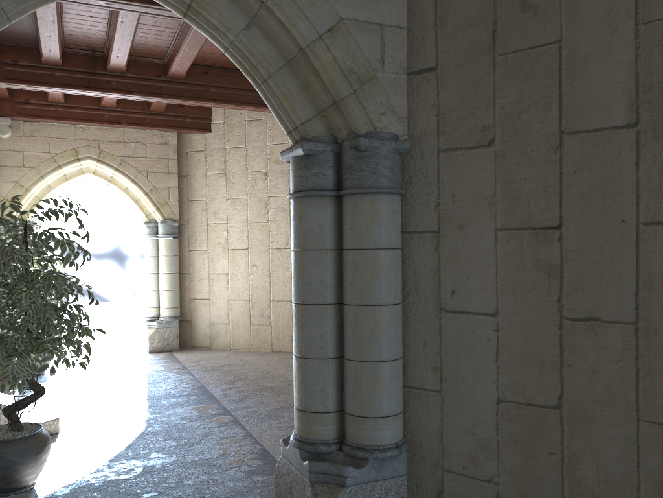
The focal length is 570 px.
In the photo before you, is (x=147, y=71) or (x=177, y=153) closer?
(x=147, y=71)

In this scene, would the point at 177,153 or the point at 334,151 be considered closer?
the point at 334,151

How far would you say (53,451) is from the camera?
12.4 feet

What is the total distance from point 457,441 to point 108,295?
7.87m

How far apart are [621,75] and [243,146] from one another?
6078 millimetres

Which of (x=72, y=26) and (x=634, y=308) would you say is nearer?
(x=634, y=308)

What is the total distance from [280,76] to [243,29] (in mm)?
228

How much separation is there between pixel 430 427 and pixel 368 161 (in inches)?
45.8

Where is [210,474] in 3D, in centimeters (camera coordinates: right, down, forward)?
(-70, 115, 333)

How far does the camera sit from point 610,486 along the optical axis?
2.05 meters

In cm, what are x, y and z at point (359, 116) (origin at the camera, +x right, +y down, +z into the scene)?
(11, -64, 232)

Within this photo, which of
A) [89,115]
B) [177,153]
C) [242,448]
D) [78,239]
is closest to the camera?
[242,448]

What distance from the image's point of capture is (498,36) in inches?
88.1

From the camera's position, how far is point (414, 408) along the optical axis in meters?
2.53

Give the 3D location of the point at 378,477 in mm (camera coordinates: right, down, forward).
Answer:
(195, 835, 2377)

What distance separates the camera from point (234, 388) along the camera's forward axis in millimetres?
5525

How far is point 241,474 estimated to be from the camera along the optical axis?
3.33 metres

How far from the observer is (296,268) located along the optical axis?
2.48 m

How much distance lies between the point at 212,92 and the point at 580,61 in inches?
192

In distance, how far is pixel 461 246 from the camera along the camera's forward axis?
2363 millimetres

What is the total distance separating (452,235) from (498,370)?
578 mm

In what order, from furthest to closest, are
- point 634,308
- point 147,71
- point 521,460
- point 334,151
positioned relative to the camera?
point 147,71, point 334,151, point 521,460, point 634,308

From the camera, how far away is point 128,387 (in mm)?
5611
